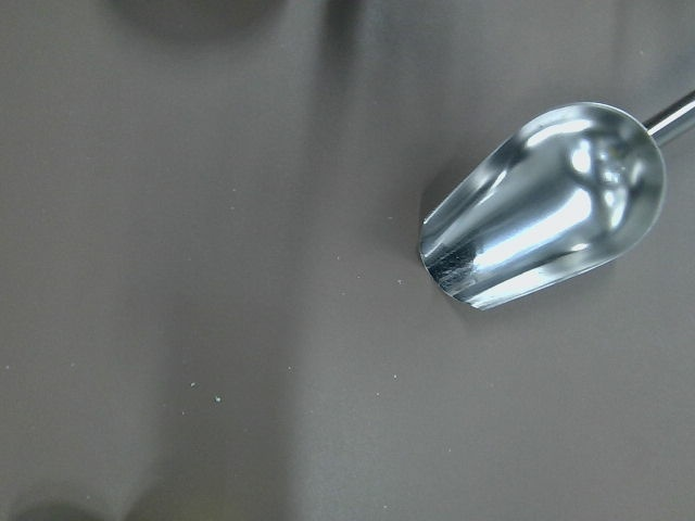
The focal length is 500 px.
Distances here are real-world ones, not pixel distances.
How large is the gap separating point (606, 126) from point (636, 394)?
178 millimetres

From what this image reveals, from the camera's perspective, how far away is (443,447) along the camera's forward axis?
1.094ft

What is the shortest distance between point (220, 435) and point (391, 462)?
0.375 ft

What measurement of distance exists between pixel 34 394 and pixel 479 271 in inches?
11.90

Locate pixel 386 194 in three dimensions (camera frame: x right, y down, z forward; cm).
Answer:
(2.5, -4.3, 33.5)

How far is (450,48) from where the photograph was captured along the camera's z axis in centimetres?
33.7

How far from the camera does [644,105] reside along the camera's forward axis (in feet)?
1.11

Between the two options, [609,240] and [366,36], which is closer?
[609,240]

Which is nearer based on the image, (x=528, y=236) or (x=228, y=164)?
(x=528, y=236)

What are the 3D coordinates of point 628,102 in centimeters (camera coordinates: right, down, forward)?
(18.9, -10.6, 33.9)

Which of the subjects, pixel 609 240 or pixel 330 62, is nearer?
pixel 609 240

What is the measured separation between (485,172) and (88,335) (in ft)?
0.91

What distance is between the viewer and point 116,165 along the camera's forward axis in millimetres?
334

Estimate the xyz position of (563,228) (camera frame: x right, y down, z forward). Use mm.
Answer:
(133, -19, 312)

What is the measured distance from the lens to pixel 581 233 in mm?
312

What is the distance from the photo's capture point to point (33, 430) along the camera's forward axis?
0.33 m

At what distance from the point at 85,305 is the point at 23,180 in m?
0.09

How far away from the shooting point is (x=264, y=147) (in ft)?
1.10

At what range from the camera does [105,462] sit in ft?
1.09

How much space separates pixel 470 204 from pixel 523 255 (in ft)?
0.15

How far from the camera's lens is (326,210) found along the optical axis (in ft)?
1.10
